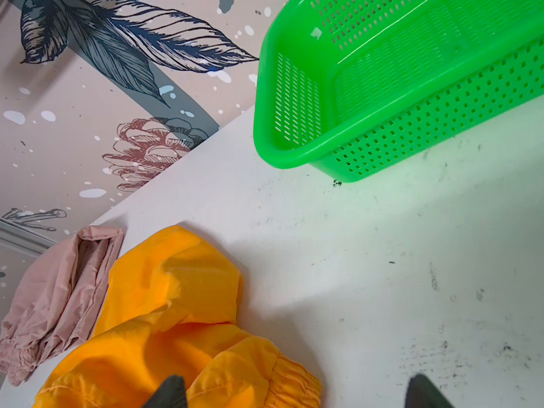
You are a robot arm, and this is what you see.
For this image, determine the depth of the spot at pixel (417, 65).
Options: 8.7 cm | 34.9 cm | 17.4 cm
34.9 cm
I'm trying to tell which is farther from the camera, the spot at pixel (18, 342) or the spot at pixel (441, 128).
Options: the spot at pixel (18, 342) | the spot at pixel (441, 128)
the spot at pixel (18, 342)
the depth at the spot at pixel (517, 103)?
Options: 40.3 cm | 104.7 cm | 25.0 cm | 64.9 cm
25.0 cm
the spot at pixel (64, 35) or the spot at pixel (34, 318) nearer to camera
Options: the spot at pixel (34, 318) | the spot at pixel (64, 35)
the spot at pixel (64, 35)
what is distance between the spot at pixel (64, 35) and the spot at pixel (18, 342)
Options: 27.6 cm | 51.7 cm
51.7 cm
